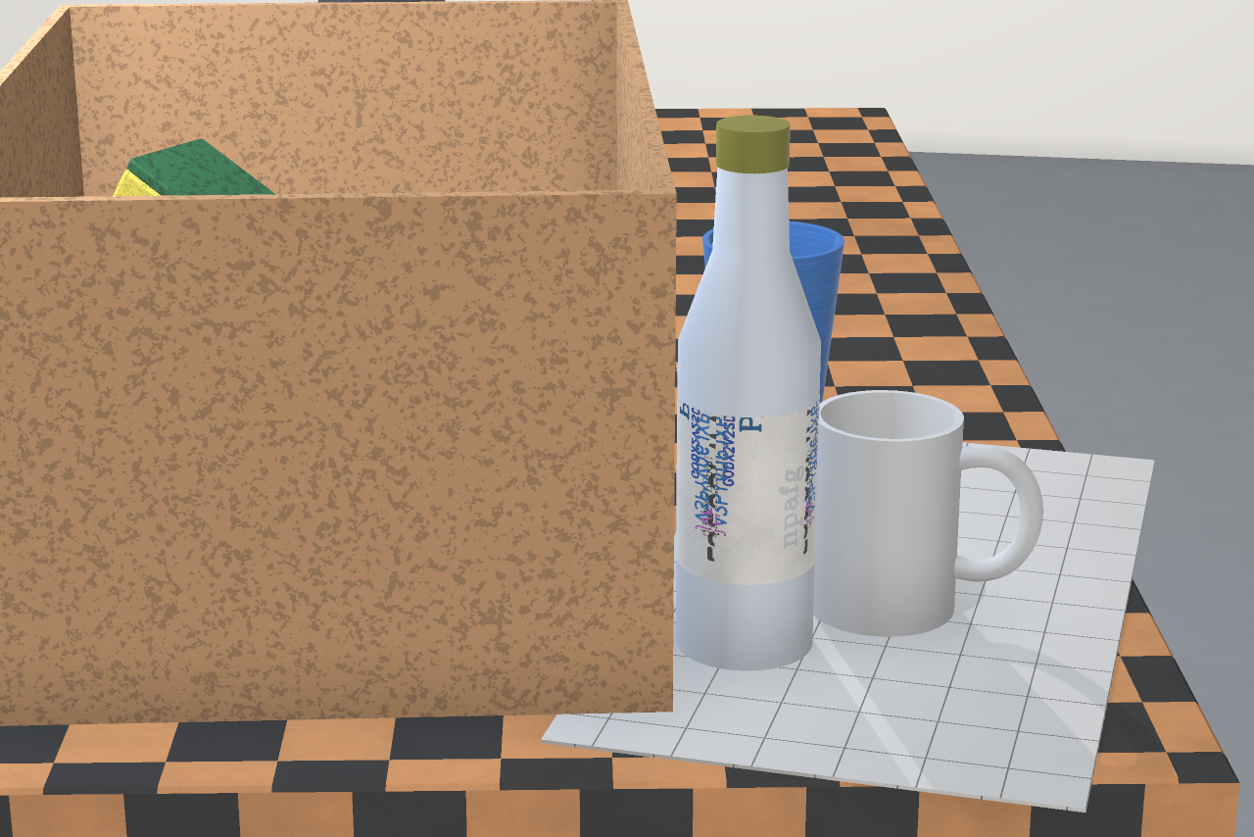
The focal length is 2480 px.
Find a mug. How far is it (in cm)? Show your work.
Location: (902, 513)
Edges: (926, 632), (933, 397)
Apparent size = √((933 - 926)² + (632 - 397)²) = 235 px
True size ≈ 10.5 cm
Distance = focal length × true size / apparent size = 2480 × 10.5 / 235 = 110.8 cm
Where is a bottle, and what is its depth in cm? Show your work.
Location: (747, 422)
Edges: (743, 670), (753, 116)
Apparent size = √((753 - 743)² + (670 - 116)²) = 554 px
True size ≈ 23.5 cm
Distance = focal length × true size / apparent size = 2480 × 23.5 / 554 = 105.2 cm
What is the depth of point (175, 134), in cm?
132.7
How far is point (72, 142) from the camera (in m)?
1.305
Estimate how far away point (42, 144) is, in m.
1.221
